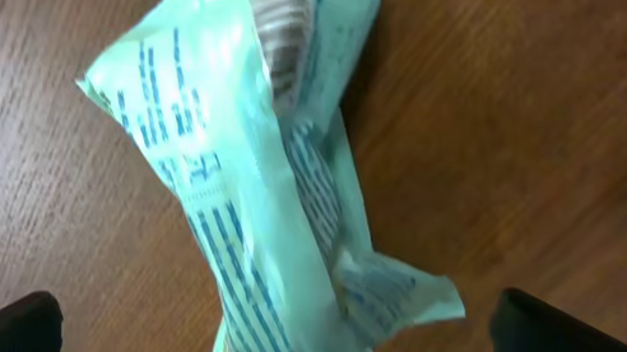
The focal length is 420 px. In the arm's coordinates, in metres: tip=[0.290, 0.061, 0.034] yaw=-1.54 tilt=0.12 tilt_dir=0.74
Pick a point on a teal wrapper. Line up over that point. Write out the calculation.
Teal wrapper: pixel (254, 166)
Spot straight below the gripper: (286, 314)
Gap right in the picture ≈ -0.006 m
Gap up in the picture ≈ 0.036 m
Picture right, in the arm's axes = (cos(yaw), sin(yaw)) = (cos(-1.54), sin(-1.54)) = (0.031, -1.000)
Picture up, in the arm's axes = (-sin(yaw), cos(yaw)) = (1.000, 0.031)
Move = gap right · picture right + gap up · picture up = -0.006 · (0.031, -1.000) + 0.036 · (1.000, 0.031) = (0.036, 0.007) m
Goal = tip + move = (0.290, 0.061) + (0.036, 0.007) = (0.326, 0.068) m
Length of the move = √(0.036² + 0.007²) = 0.037 m
Lined up before moving (within 0.02 m)? 0.037 ≥ 0.02, so no
